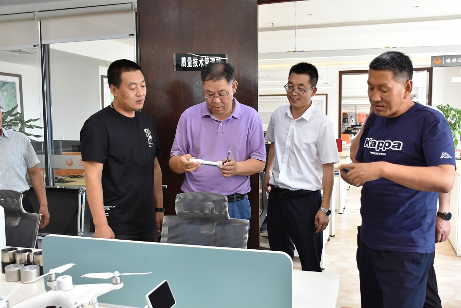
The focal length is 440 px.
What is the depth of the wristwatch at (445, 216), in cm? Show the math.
Edge pixels: (436, 215), (451, 216)
True size ≈ 8.6 cm
Size in the image = √((451 - 436)² + (216 - 215)²) = 15 px
Distance = focal length × true size / size in the image = 440 × 8.6 / 15 = 252.3 cm
